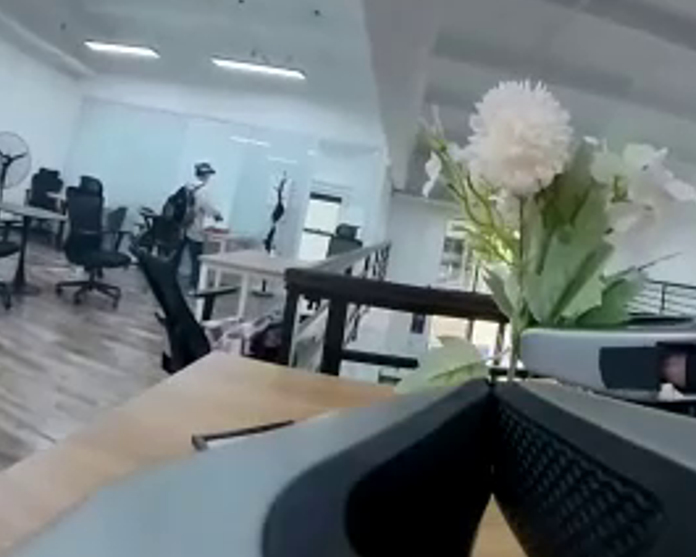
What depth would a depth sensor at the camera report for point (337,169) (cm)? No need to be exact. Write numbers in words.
Five hundred sixty-nine centimetres
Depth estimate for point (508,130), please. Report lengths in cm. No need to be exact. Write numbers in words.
Eighteen centimetres
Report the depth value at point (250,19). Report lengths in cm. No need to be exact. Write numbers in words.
Four hundred eighty-four centimetres
